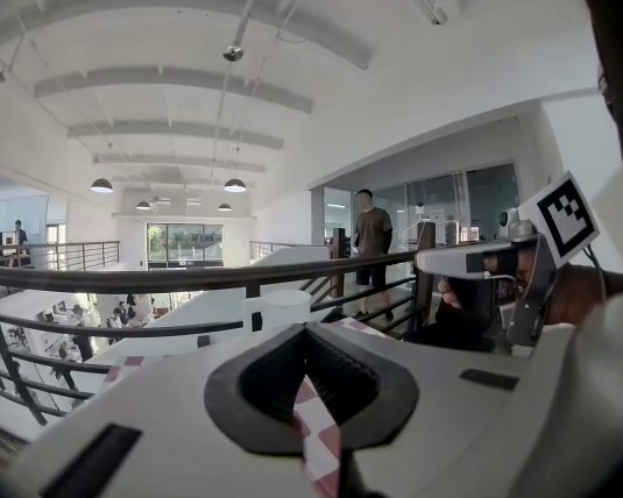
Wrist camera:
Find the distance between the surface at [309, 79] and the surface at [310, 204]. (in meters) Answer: About 2.36m.
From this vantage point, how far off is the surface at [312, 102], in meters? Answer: About 2.77m.
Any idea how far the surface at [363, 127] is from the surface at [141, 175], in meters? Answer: About 6.46m.
